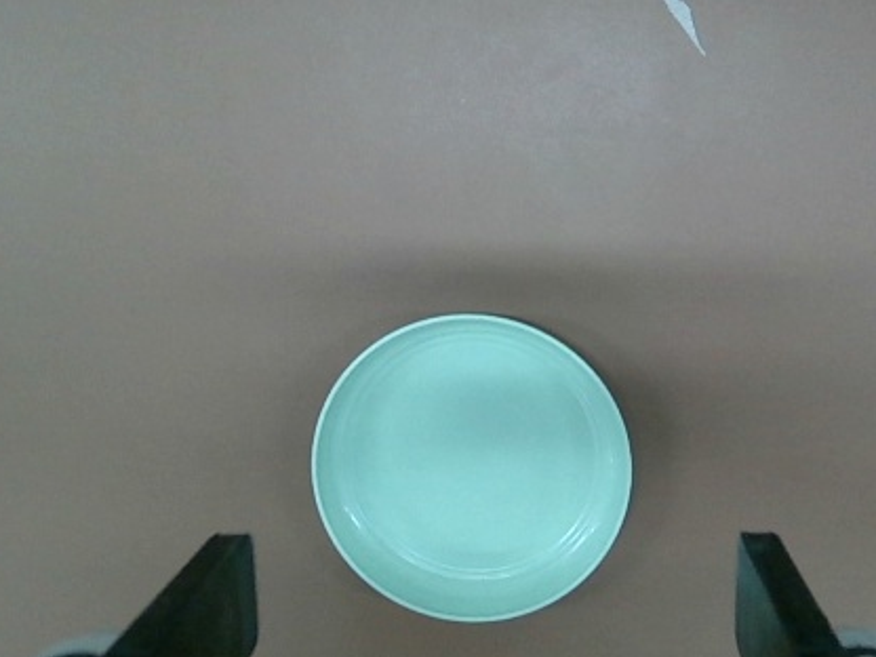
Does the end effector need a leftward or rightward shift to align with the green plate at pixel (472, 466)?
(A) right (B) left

B

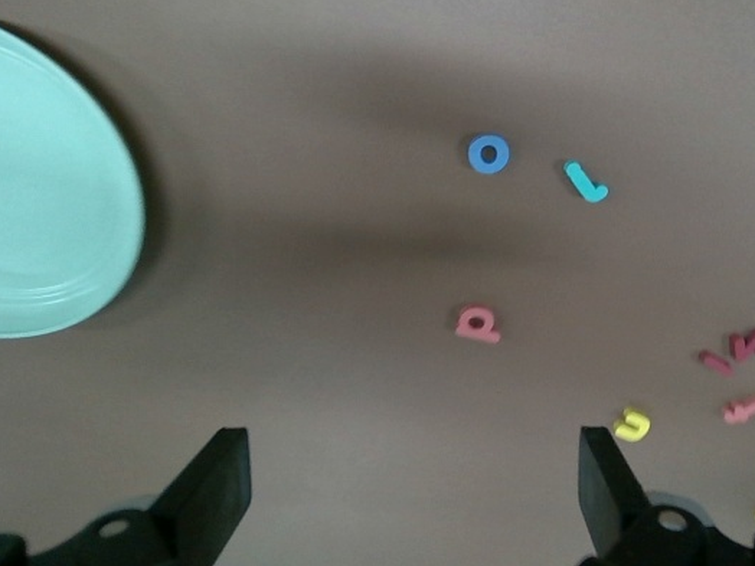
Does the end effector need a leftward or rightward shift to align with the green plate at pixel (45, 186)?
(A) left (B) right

A

